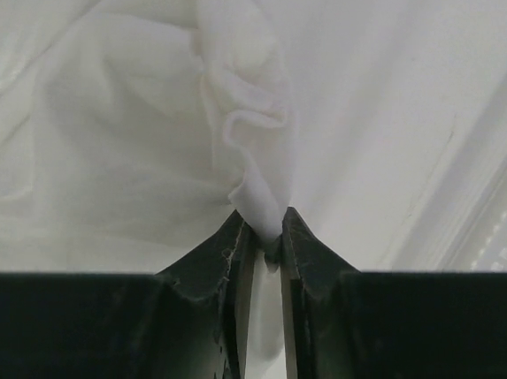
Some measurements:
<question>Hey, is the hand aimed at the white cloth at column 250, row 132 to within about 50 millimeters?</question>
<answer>yes</answer>
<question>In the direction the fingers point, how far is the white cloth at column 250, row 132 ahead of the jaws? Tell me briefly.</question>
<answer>About 25 millimeters.</answer>
